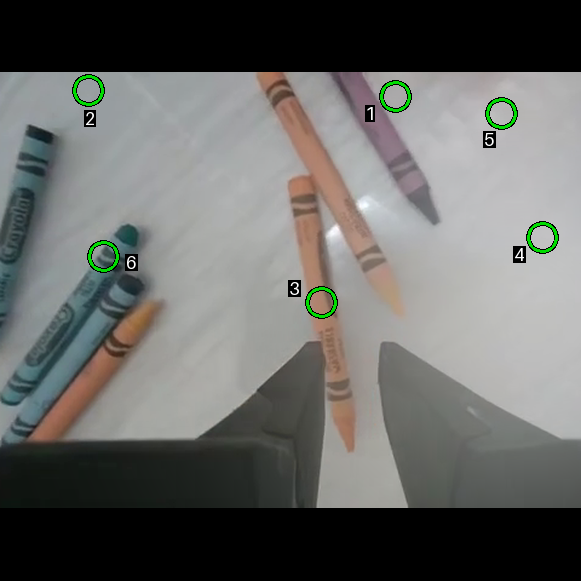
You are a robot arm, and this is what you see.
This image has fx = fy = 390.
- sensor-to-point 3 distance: 12.2 cm
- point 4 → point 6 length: 14.3 cm
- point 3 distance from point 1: 7.0 cm
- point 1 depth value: 12.3 cm
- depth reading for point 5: 11.6 cm
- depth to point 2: 14.4 cm
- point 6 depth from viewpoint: 13.8 cm
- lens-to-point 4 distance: 11.4 cm
